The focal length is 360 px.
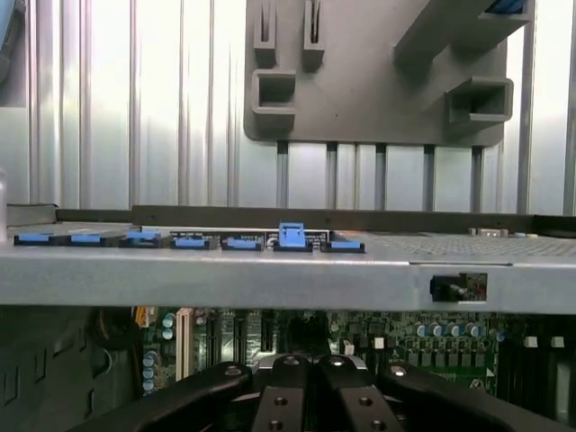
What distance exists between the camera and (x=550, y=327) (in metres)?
0.27

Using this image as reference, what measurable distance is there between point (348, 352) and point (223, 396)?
0.583ft

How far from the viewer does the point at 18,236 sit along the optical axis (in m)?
0.14

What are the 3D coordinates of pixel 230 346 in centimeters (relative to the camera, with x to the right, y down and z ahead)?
(-4.3, 9.5, 26.8)

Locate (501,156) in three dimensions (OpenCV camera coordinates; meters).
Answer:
(0.177, -0.053, 0.289)

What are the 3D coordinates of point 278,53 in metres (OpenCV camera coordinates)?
(-0.007, -0.130, 0.275)

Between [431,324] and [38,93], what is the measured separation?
1.168 ft

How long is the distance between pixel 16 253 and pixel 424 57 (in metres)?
0.28

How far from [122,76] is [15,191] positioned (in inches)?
4.89

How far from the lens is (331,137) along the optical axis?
0.28 m

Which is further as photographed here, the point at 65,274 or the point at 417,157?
the point at 417,157

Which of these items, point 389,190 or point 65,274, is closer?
point 65,274

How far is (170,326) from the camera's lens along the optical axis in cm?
26.0

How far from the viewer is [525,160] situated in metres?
0.29

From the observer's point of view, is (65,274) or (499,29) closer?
(65,274)

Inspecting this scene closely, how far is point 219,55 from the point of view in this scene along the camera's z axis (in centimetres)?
28.0

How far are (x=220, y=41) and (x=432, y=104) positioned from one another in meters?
0.18

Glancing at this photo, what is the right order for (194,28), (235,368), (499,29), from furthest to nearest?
(194,28), (499,29), (235,368)

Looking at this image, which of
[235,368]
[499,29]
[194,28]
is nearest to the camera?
[235,368]

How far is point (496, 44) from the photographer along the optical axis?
0.896 feet

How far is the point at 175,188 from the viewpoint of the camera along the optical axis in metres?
0.28

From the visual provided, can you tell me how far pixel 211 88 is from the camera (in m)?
0.28

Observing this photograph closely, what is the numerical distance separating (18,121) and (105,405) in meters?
0.23
